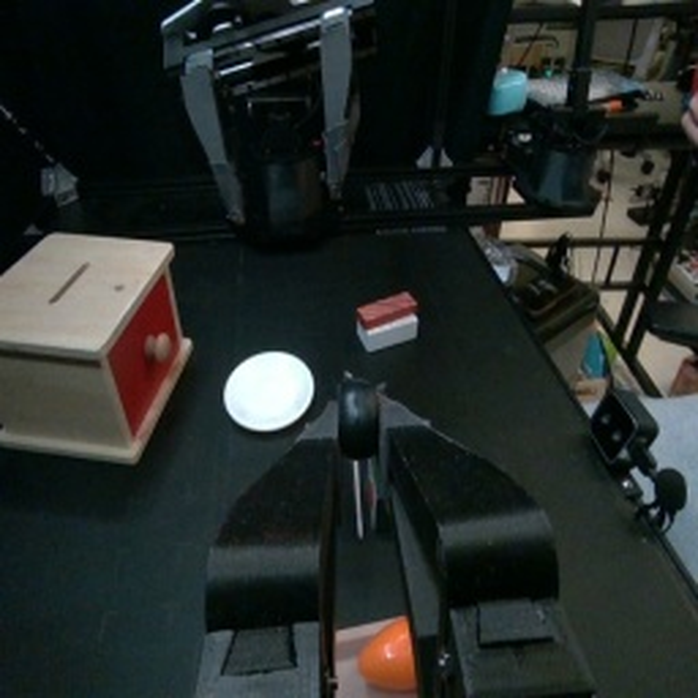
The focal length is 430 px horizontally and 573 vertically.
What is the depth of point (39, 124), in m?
0.732
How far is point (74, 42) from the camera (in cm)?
69.0
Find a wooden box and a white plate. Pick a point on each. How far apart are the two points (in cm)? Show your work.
Wooden box: pixel (94, 347), depth ≈ 34.8 cm
White plate: pixel (268, 391), depth ≈ 47.5 cm
Offset across the image ≈ 12.8 cm
Depth offset = 47.5 − 34.8 = 12.7 cm
Distance = √(offset across the image² + depth offset²) = √(12.8² + 12.7²) = 18.0 cm
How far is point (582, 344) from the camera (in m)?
1.041
